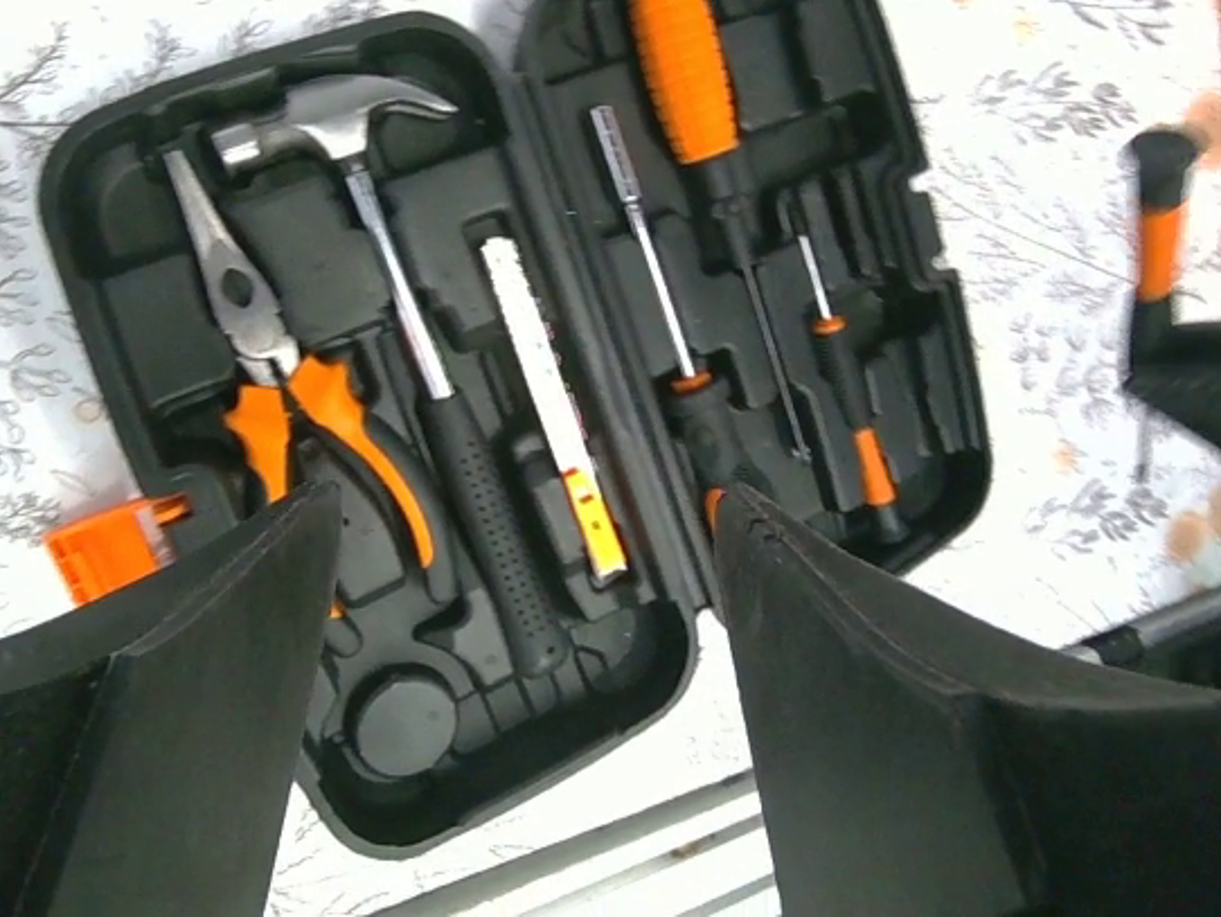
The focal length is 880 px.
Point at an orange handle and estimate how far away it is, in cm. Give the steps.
Location: (679, 39)
Endpoints: (644, 77), (725, 57)
Apparent span = √((725 − 644)² + (77 − 57)²) = 83 px
True span ≈ 2.9 cm
Distance = focal length × true span / apparent span = 880 × 2.9 / 83 = 30.7 cm
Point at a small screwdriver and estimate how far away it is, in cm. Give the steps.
Location: (839, 359)
Endpoints: (797, 236), (898, 539)
Apparent span = √((898 − 797)² + (539 − 236)²) = 319 px
True span ≈ 12.8 cm
Distance = focal length × true span / apparent span = 880 × 12.8 / 319 = 35.3 cm
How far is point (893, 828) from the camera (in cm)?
7.6
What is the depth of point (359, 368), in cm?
28.6
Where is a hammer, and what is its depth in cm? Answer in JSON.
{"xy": [323, 118], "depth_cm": 26.3}
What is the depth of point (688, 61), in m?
0.298
